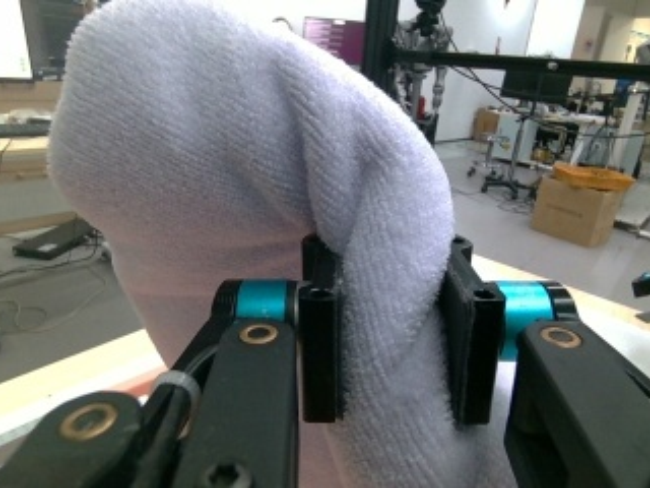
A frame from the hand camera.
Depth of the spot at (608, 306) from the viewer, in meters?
0.666 m
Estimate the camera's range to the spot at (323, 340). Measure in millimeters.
77 mm
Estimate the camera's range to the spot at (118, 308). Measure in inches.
66.7 in
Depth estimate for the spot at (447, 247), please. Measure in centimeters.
9.0 cm
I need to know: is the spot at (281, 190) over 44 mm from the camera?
yes
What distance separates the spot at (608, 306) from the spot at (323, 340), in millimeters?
740 mm
